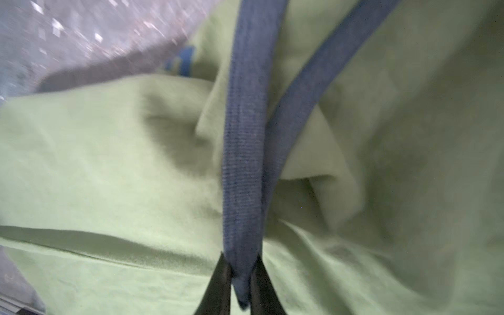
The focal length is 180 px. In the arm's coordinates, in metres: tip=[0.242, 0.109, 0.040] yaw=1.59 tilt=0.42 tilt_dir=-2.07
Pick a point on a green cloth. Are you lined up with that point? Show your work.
Green cloth: pixel (420, 87)
Going straight down, the gripper lands at: (239, 258)
Gap right in the picture ~ 0.073 m
Gap up in the picture ~ 0.082 m
Picture right, in the arm's axes = (cos(yaw), sin(yaw)) = (cos(1.59), sin(1.59)) = (-0.019, 1.000)
Picture up, in the arm's axes = (-sin(yaw), cos(yaw)) = (-1.000, -0.019)
Move = gap right * picture right + gap up * picture up = 0.073 * (-0.019, 1.000) + 0.082 * (-1.000, -0.019) = (-0.083, 0.071) m
New position = tip + move = (0.242, 0.109) + (-0.083, 0.071) = (0.159, 0.180) m
Distance to move = sqrt((-0.083)**2 + 0.071**2) = 0.109 m
Lined up (within 0.02 m)? 0.109 >= 0.02, so no
